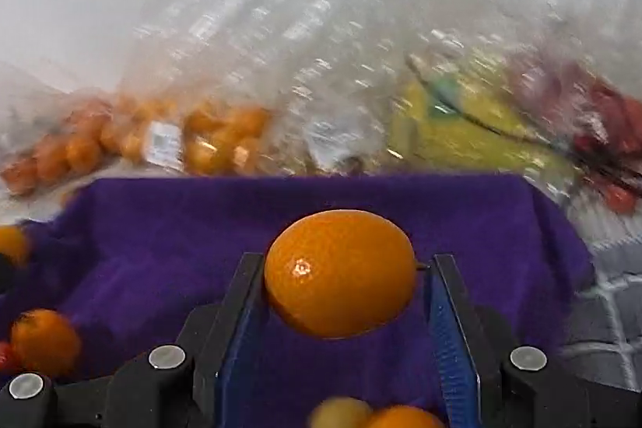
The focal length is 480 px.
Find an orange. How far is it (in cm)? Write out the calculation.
Location: (340, 270)
Endpoints: (264, 273), (415, 273)
Size in the image = 415 − 264 = 151 px
True size ≈ 3.5 cm
Distance from the camera = focal length × true size ÷ size in the image = 480 × 3.5 ÷ 151 = 11.1 cm
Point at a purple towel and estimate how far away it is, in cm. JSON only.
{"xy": [133, 256], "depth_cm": 31.9}
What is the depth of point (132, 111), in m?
0.435
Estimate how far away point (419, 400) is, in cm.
19.7
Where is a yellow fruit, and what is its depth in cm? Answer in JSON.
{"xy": [336, 425], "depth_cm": 17.7}
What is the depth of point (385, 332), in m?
0.236
